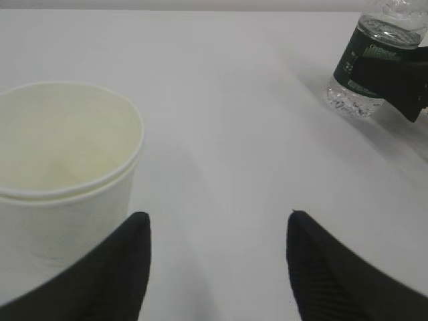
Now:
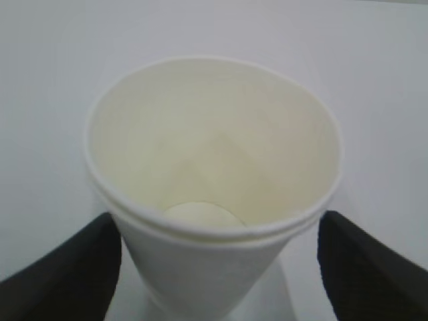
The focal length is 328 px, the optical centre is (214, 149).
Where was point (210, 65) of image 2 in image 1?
[58, 88]
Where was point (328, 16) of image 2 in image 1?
[190, 29]
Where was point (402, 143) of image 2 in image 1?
[239, 127]
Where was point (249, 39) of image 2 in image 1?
[120, 54]
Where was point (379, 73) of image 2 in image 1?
[228, 75]
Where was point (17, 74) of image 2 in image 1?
out of view
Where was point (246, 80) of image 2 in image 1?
[88, 96]
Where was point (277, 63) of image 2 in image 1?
[145, 74]
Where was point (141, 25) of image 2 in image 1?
[15, 48]
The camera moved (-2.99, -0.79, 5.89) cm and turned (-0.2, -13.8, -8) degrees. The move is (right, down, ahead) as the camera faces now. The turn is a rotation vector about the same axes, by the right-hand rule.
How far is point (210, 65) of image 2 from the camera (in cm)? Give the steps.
In image 1: (58, 88)
Lens distortion: small
Without the rotation = (58, 88) rotated by (0.2, 13.8, 8) degrees = (155, 77)
Disparity in x = 155 - 210 = -55 px
Pixels from centre = 155 - 214 = -59 px
Depth = (focal length * move right - pixels from centre * move ahead) / disparity = (328 * (-2.99) - (-59) * 5.89) / (-55) = (-980.72 - (-347.51)) / (-55) = -633.21 / (-55) = 11.5 cm
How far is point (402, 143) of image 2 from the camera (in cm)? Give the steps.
In image 1: (239, 127)
Lens distortion: small
Without the rotation = (239, 127) rotated by (0.2, 13.8, 8) degrees = (324, 134)
Disparity in x = 324 - 402 = -78 px
Pixels from centre = 324 - 214 = 110 px
Depth = (focal length * move right - pixels from centre * move ahead) / disparity = (328 * (-2.99) - 110 * 5.89) / (-78) = (-980.72 - 647.9) / (-78) = -1628.62 / (-78) = 20.9 cm
